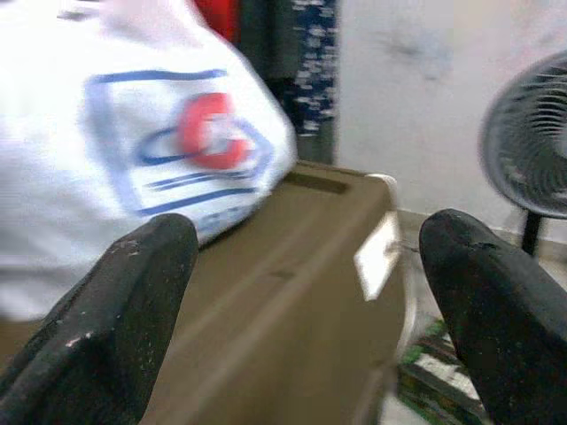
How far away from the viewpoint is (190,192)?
0.916 feet

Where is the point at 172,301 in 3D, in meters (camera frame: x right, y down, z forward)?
(-0.027, 0.021, 0.086)

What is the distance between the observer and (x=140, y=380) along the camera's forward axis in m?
0.069

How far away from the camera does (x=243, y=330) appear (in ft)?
0.748

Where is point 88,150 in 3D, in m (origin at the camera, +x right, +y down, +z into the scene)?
(-0.124, -0.040, 0.226)

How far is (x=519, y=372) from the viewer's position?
63 mm

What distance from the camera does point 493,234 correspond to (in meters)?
0.084

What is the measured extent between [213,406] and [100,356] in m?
0.161

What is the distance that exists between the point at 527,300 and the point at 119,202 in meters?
0.235

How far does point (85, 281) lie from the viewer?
0.066 meters

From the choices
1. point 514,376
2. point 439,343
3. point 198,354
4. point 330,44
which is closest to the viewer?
point 514,376

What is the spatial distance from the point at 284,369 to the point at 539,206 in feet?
1.855

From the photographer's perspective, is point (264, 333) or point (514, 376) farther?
point (264, 333)

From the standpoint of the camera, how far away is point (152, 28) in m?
0.261

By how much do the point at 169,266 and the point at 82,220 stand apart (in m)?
0.175

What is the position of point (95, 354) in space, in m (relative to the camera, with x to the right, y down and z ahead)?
(-0.029, 0.022, 0.055)

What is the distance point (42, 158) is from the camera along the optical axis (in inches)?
8.34

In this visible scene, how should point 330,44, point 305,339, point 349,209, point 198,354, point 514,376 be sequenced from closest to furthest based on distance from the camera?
1. point 514,376
2. point 198,354
3. point 305,339
4. point 349,209
5. point 330,44

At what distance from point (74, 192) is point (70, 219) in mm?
17

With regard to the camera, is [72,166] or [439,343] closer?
[72,166]

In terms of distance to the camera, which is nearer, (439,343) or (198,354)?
(198,354)

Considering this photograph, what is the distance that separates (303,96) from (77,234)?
83.8 cm

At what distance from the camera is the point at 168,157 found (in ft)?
0.863
